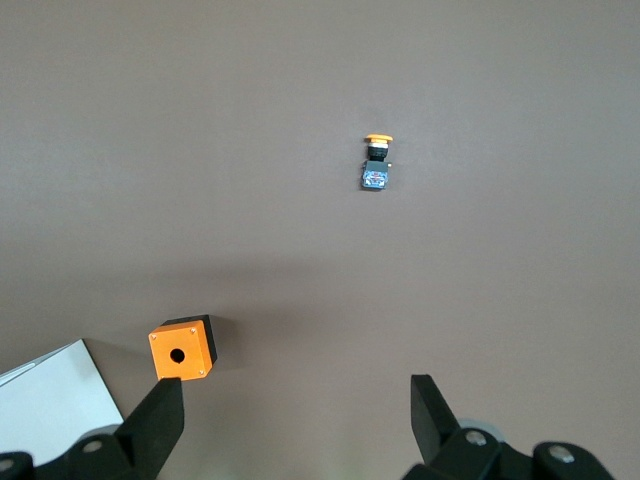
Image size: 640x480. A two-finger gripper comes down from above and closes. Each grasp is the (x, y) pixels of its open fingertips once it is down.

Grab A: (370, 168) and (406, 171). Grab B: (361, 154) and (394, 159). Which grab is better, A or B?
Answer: B

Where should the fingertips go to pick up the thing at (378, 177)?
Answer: [[358, 160], [393, 165]]

